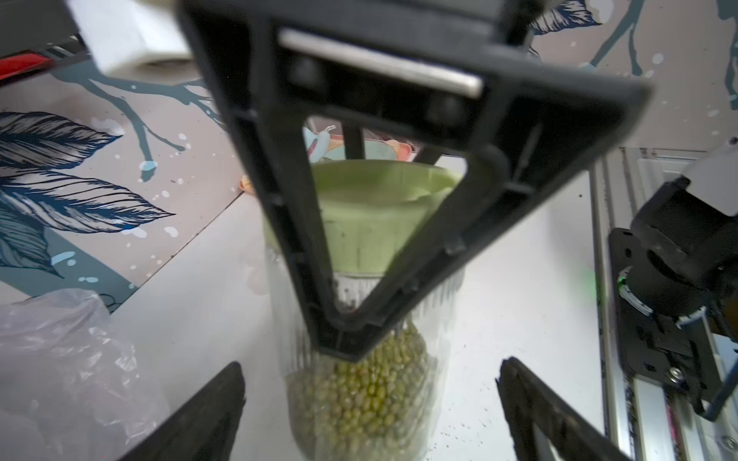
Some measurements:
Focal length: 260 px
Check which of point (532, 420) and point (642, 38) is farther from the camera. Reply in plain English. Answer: Farther: point (642, 38)
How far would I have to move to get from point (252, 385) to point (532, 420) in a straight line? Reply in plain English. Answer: Best guess: 35.5 cm.
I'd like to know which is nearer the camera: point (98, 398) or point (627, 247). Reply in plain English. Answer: The nearer one is point (98, 398).
